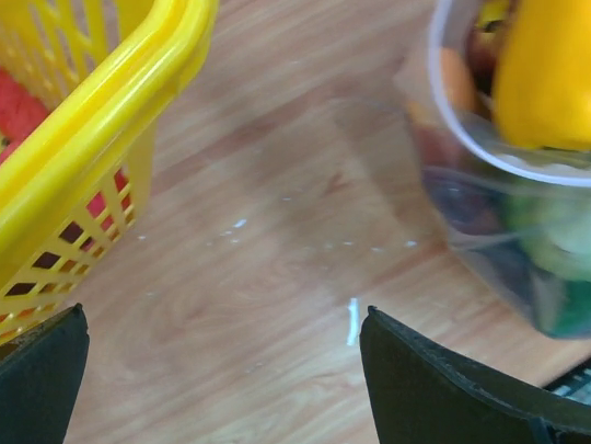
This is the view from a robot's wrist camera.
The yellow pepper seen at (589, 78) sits 0.144 meters from the camera.
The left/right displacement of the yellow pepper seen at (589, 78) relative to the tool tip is 0.112 meters right.
